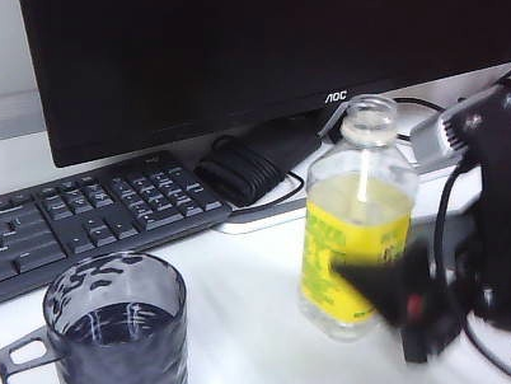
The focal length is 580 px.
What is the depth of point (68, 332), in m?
0.347
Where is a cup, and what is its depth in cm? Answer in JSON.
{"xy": [115, 332], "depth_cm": 36.9}
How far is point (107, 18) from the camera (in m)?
0.420
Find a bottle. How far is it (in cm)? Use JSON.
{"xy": [362, 185], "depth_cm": 35.6}
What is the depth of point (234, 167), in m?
0.559
